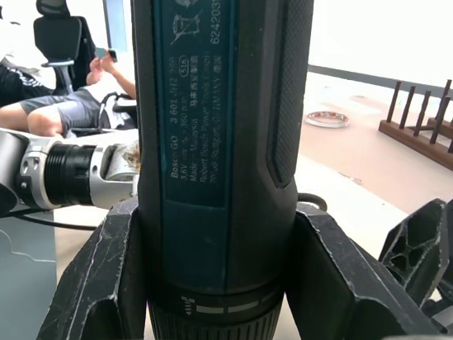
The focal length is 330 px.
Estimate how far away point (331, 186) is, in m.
0.448
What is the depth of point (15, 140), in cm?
28.7
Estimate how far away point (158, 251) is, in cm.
7.5
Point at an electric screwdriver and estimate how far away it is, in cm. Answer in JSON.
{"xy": [223, 40], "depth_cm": 5.8}
